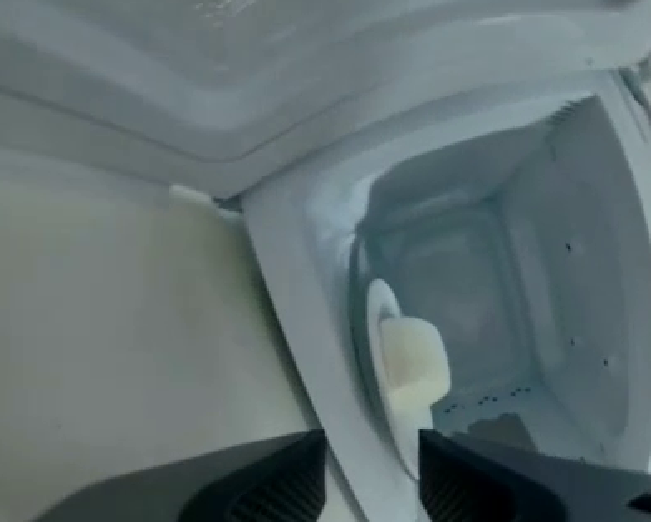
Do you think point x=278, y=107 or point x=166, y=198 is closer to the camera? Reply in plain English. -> Comparing point x=278, y=107 and point x=166, y=198, the smaller distance from the camera belongs to point x=278, y=107.
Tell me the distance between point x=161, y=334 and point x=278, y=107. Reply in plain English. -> A string stretched from point x=161, y=334 to point x=278, y=107 would measure 4.0 inches.
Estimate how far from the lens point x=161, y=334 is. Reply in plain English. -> The distance between the lens and point x=161, y=334 is 4.0 inches.
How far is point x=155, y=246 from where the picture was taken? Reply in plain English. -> The range from the camera to point x=155, y=246 is 4.5 inches.
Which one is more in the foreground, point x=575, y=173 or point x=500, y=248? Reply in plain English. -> In this photo, of point x=575, y=173 and point x=500, y=248, the one closer to the camera is point x=575, y=173.
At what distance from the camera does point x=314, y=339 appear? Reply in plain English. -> As far as I can tell, point x=314, y=339 is 4.7 inches from the camera.
